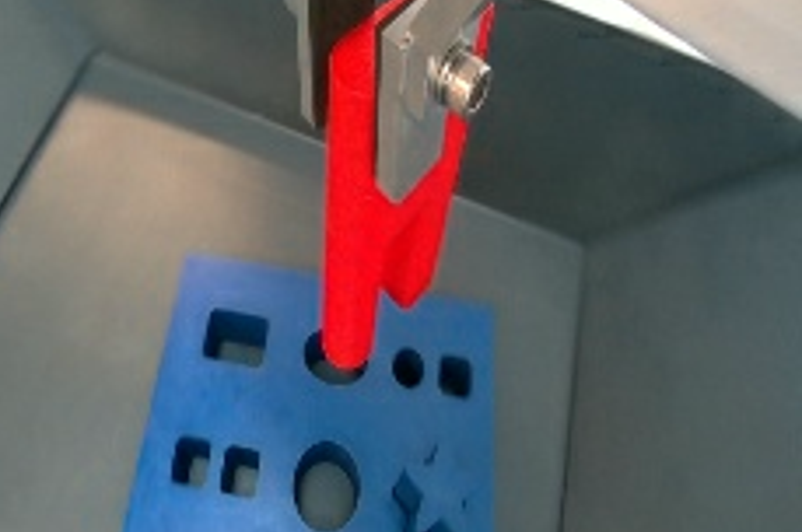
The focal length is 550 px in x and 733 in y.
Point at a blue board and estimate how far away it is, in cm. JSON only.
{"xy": [243, 414], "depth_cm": 36.5}
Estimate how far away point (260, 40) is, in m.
0.471
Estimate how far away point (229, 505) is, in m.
0.343
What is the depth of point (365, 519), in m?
0.344
